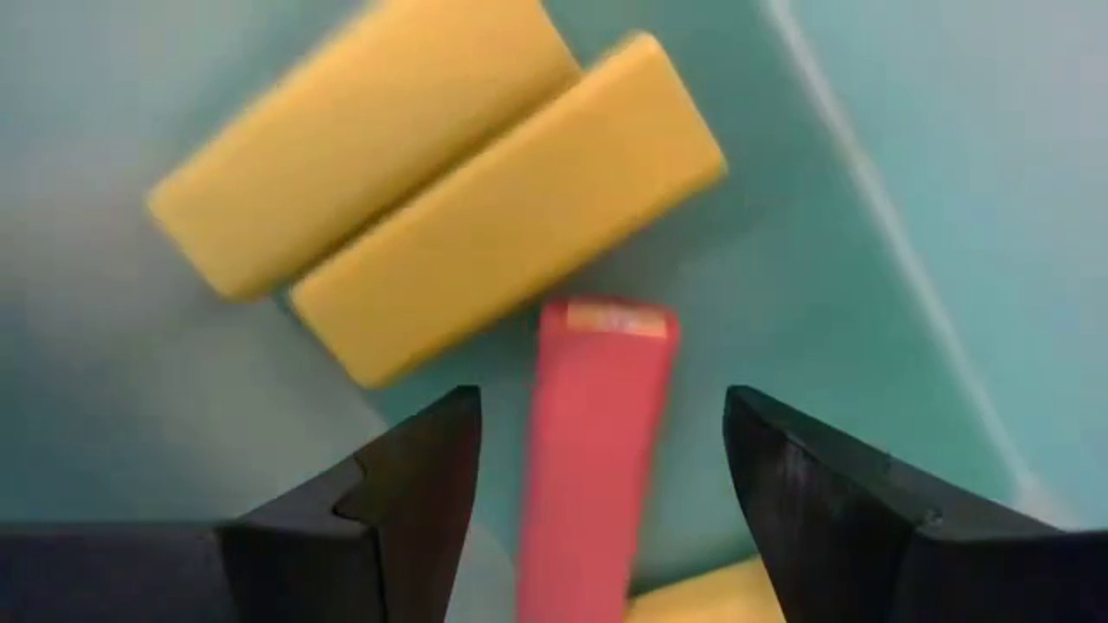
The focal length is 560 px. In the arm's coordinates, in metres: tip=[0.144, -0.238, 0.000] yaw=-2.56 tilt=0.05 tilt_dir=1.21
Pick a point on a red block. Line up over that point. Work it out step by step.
Red block: at (598, 468)
Spot straight below the gripper: (610, 414)
Offset right in the image ≈ -0.002 m
Offset up in the image ≈ -0.011 m
Image right, in the arm's axes = (cos(yaw), sin(yaw)) = (cos(-2.56), sin(-2.56)) = (-0.836, -0.549)
Image up, in the arm's axes = (-sin(yaw), cos(yaw)) = (0.549, -0.836)
Move = offset right × image right + offset up × image up = -0.002 × (-0.836, -0.549) + (-0.011) × (0.549, -0.836) = (-0.004, 0.010) m
Target = tip + move = (0.144, -0.238) + (-0.004, 0.010) = (0.140, -0.228) m
Length of the move = √((-0.004)² + 0.010²) = 0.011 m
Lined up before moving (within 0.02 m)? 0.011 < 0.02, so yes
